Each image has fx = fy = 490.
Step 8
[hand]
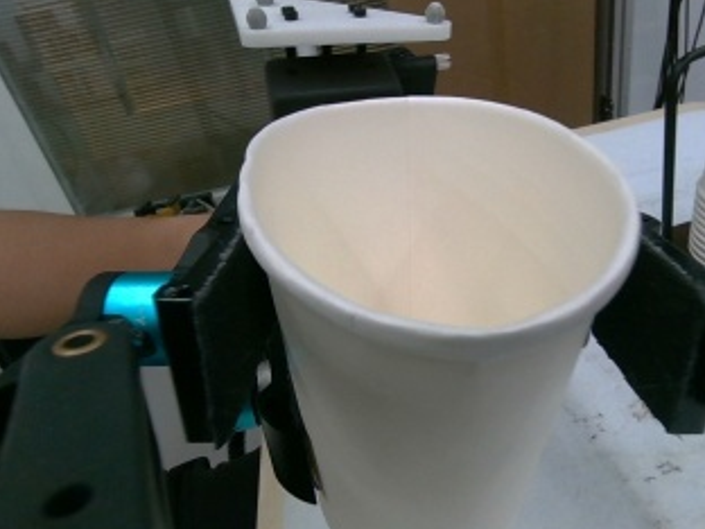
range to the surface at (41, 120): 1.9 m
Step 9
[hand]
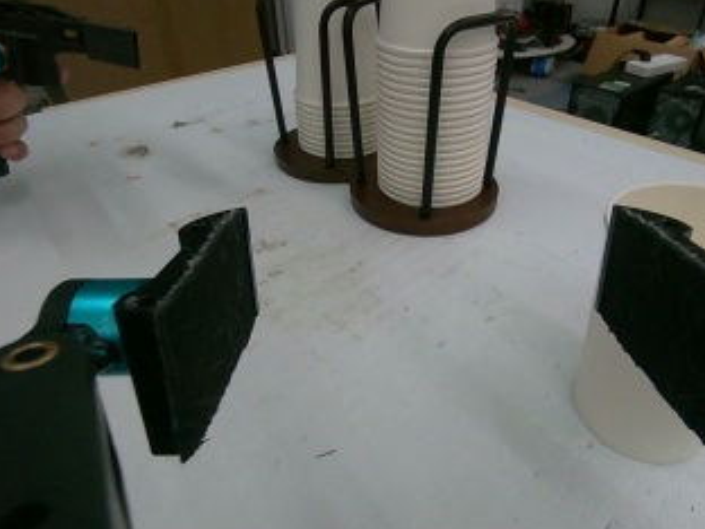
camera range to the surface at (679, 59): 1.6 m
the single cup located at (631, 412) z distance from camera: 0.2 m
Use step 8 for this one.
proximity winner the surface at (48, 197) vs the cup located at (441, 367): the cup located at (441, 367)
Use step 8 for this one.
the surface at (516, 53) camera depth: 1.8 m
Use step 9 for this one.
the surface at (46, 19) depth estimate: 0.3 m
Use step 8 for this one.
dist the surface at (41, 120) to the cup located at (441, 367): 2.2 m
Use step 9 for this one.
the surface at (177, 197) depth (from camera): 0.4 m
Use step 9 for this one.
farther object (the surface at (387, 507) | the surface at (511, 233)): the surface at (511, 233)
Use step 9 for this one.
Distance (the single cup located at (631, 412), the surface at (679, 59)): 1.9 m
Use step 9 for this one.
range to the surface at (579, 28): 3.0 m
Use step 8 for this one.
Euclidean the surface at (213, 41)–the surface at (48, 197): 0.9 m
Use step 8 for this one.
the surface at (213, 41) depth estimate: 1.8 m
